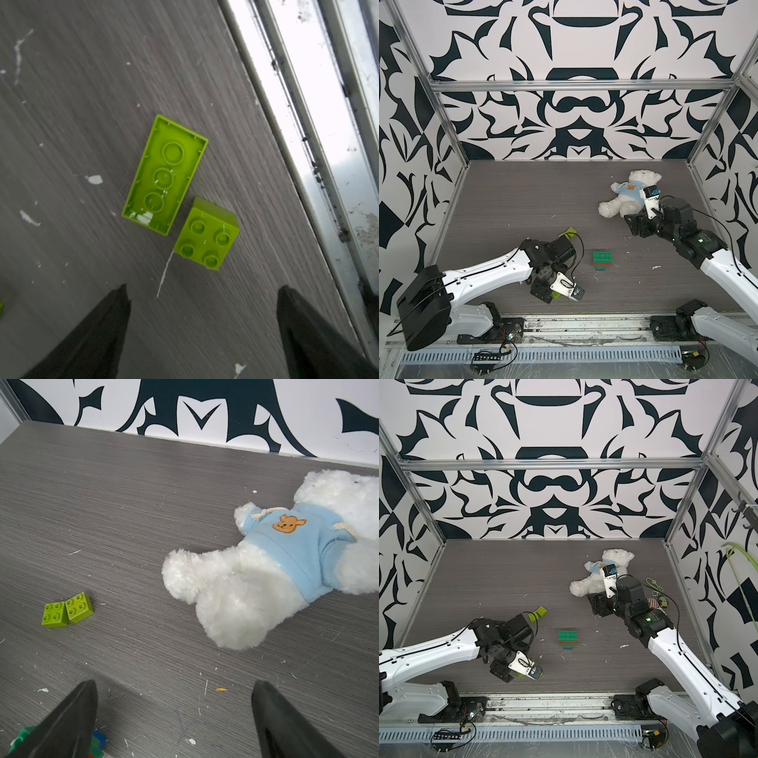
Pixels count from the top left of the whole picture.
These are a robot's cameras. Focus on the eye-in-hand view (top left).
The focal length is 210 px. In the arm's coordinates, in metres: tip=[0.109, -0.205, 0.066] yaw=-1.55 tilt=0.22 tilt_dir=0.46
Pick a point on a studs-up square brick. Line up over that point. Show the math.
Studs-up square brick: pixel (206, 233)
Where the gripper would land: (204, 253)
Error right in the image ≈ 0.001 m
Error up in the image ≈ 0.012 m
Image right, in the arm's axes = (cos(yaw), sin(yaw)) = (cos(-1.55), sin(-1.55)) = (0.021, -1.000)
Image up, in the arm's axes = (-sin(yaw), cos(yaw)) = (1.000, 0.021)
Move = error right × image right + error up × image up = 0.001 × (0.021, -1.000) + 0.012 × (1.000, 0.021) = (0.012, -0.001) m
Goal = tip + move = (0.109, -0.205) + (0.012, -0.001) = (0.121, -0.206) m
Distance to move = √(0.012² + (-0.001)²) = 0.012 m
Already lined up (within 0.02 m)? 0.012 < 0.02, so yes
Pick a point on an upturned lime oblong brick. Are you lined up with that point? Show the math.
Upturned lime oblong brick: pixel (164, 174)
Where the gripper would land: (204, 253)
Error right in the image ≈ -0.025 m
Error up in the image ≈ 0.044 m
Image right, in the arm's axes = (cos(yaw), sin(yaw)) = (cos(-1.55), sin(-1.55)) = (0.021, -1.000)
Image up, in the arm's axes = (-sin(yaw), cos(yaw)) = (1.000, 0.021)
Move = error right × image right + error up × image up = -0.025 × (0.021, -1.000) + 0.044 × (1.000, 0.021) = (0.043, 0.026) m
Goal = tip + move = (0.109, -0.205) + (0.043, 0.026) = (0.152, -0.179) m
Distance to move = √(0.043² + 0.026²) = 0.050 m
Lined up (within 0.02 m)? 0.050 ≥ 0.02, so no
